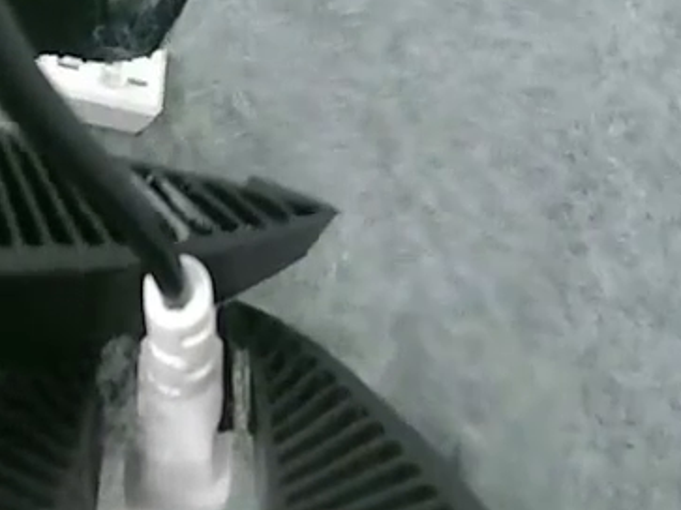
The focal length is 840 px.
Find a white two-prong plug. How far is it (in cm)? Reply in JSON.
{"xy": [177, 437], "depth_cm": 11.6}
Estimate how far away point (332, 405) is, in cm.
10.8
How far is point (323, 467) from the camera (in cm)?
9.7
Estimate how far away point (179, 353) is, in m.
0.11
